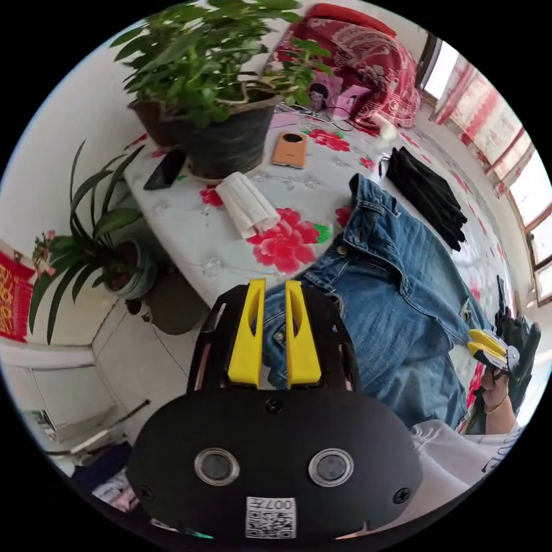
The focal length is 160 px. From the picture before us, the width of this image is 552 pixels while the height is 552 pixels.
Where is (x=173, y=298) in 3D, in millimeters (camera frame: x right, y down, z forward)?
(-563, 98, 761)

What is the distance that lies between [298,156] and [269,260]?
33.6cm

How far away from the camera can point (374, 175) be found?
419mm

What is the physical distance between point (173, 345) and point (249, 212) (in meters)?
1.312

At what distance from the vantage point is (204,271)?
0.289 metres

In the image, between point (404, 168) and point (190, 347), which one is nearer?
point (404, 168)

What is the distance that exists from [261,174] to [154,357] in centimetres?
151.8

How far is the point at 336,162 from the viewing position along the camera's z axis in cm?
41.1

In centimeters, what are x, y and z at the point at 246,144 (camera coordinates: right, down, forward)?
(-6.3, -27.2, 25.5)

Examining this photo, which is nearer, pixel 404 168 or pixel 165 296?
pixel 404 168

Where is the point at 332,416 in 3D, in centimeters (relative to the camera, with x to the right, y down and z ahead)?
(1.9, 4.7, 4.2)

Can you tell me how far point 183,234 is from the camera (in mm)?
304

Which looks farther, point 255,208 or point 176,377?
point 176,377

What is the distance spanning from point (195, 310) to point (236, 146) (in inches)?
29.24

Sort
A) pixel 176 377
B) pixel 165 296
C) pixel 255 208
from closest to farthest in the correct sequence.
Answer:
1. pixel 255 208
2. pixel 165 296
3. pixel 176 377

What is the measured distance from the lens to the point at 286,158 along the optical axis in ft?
1.247

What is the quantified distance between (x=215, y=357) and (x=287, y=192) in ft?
1.266

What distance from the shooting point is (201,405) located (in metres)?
0.044

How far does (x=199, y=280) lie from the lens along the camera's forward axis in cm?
29.1

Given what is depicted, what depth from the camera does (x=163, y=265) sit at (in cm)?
90.1

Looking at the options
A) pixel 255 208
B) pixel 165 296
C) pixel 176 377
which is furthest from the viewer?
pixel 176 377

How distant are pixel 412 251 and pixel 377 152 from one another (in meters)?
0.499

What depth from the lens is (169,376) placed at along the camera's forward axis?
1.008 meters
